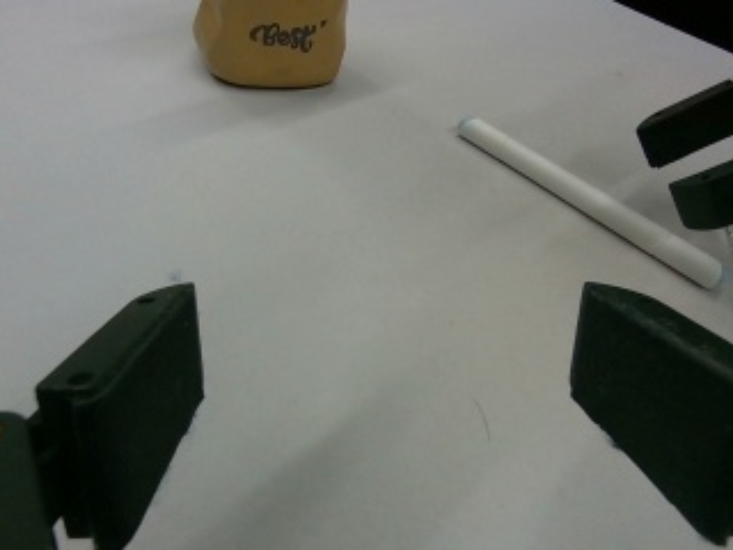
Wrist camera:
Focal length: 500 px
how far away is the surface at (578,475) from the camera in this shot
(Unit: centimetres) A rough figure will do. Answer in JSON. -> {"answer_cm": 16}
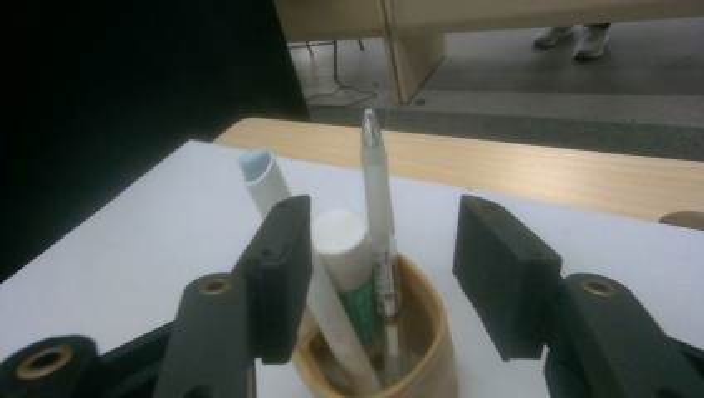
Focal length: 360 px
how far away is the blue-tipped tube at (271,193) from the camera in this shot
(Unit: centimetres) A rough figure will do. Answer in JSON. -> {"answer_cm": 10}
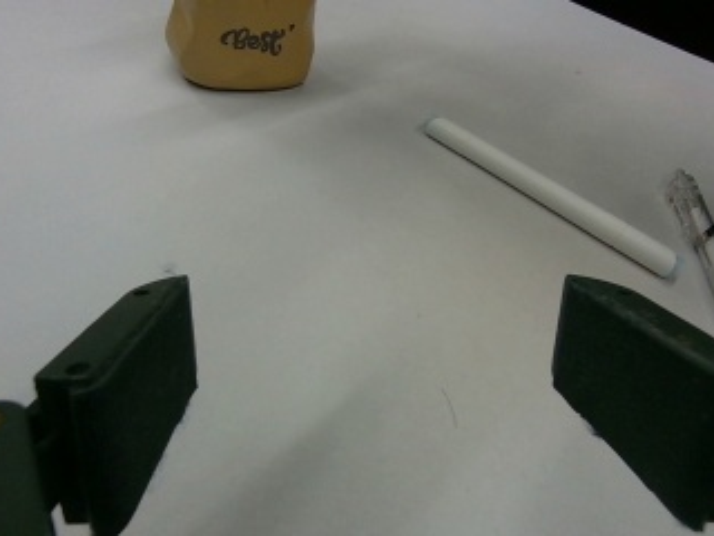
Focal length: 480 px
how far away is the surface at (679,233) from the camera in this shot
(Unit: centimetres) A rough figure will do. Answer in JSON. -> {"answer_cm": 27}
